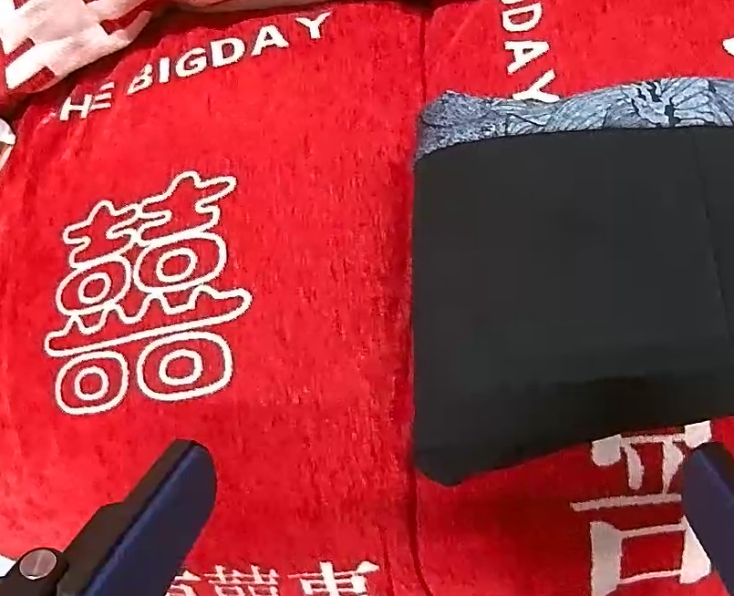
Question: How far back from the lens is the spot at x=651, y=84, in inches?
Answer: 10.6 inches.

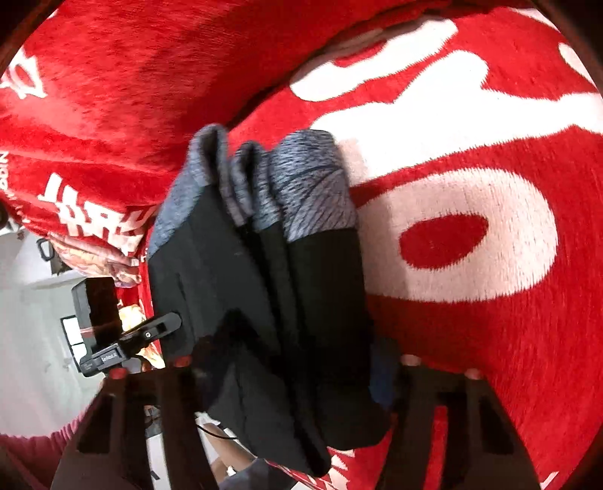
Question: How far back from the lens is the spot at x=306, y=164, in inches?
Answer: 3.8 inches.

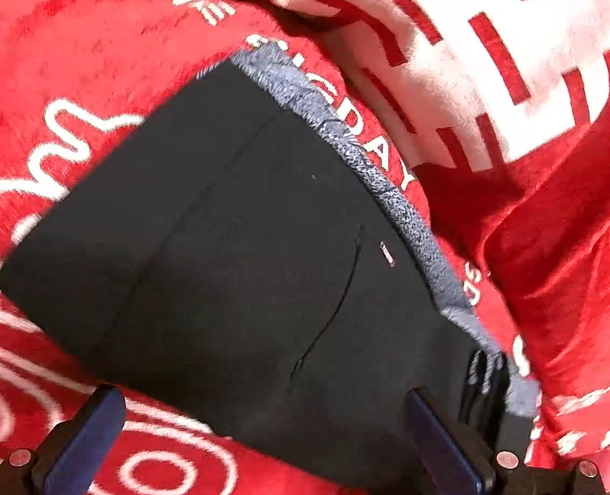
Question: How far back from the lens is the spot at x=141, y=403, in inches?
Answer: 4.7 inches.

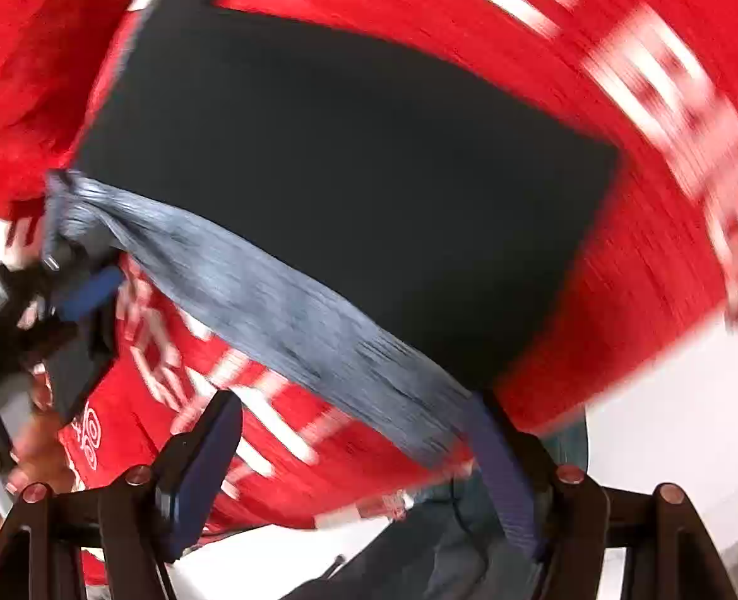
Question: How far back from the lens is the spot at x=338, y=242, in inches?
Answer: 6.2 inches.

